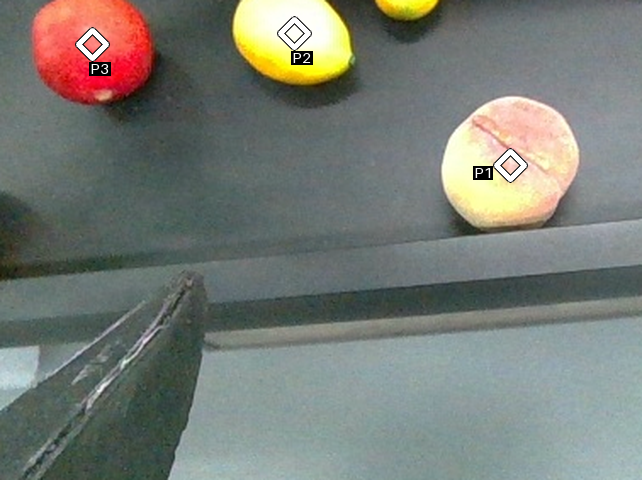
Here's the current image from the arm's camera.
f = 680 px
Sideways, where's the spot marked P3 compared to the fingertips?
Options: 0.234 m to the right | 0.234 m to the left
0.234 m to the left
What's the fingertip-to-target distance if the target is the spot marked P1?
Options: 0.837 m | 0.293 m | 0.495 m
0.293 m
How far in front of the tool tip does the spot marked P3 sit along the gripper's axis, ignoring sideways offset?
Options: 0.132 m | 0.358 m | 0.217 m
0.358 m
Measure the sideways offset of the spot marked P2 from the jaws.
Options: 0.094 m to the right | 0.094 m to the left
0.094 m to the left
